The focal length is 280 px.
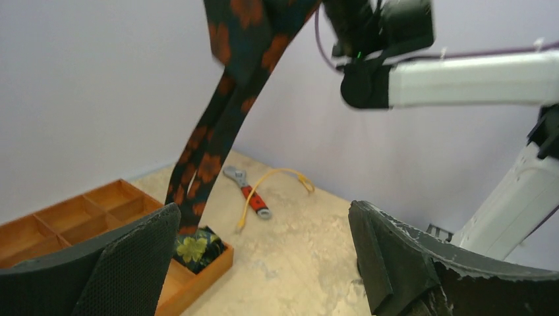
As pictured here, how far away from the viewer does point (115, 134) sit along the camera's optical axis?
698 mm

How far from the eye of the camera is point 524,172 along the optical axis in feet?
1.111

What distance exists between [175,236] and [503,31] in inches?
27.76

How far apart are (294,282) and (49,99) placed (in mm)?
602

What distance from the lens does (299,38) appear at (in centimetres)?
76.3

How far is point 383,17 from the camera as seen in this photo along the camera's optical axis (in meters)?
0.344

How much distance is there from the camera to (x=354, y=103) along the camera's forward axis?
1.266 feet

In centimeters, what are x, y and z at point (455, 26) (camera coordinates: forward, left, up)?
(59.0, -36.2, 28.4)

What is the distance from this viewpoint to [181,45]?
777 millimetres

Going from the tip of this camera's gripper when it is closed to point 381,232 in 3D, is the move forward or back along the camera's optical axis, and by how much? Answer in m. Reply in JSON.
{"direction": "back", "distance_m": 0.033}

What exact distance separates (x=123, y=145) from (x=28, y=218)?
26.2 centimetres

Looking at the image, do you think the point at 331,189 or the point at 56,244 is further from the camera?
the point at 331,189

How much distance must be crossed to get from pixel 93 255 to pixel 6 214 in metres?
0.690

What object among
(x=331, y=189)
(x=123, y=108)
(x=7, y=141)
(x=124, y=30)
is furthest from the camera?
(x=331, y=189)

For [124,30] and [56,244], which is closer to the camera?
[56,244]

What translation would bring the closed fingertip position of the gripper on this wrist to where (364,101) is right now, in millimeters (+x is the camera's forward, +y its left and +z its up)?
(233, -116, 105)

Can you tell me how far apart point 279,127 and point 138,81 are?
0.407 m

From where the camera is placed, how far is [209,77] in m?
0.903

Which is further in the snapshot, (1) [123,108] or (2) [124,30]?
(1) [123,108]

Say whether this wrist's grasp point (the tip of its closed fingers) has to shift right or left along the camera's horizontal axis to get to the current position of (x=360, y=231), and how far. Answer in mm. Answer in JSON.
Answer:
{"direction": "right", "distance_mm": 45}

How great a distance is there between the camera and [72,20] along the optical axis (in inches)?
21.64

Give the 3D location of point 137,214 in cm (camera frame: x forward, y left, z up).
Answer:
(62.0, 32.3, -11.9)

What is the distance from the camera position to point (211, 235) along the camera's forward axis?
1.629 ft

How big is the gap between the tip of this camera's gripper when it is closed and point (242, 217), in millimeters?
532

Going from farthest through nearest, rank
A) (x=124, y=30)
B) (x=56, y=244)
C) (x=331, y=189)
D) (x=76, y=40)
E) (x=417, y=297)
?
1. (x=331, y=189)
2. (x=124, y=30)
3. (x=76, y=40)
4. (x=56, y=244)
5. (x=417, y=297)

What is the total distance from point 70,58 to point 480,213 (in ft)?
2.553

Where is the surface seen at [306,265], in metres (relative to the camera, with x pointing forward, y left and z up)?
(0.576, -0.047, -0.214)
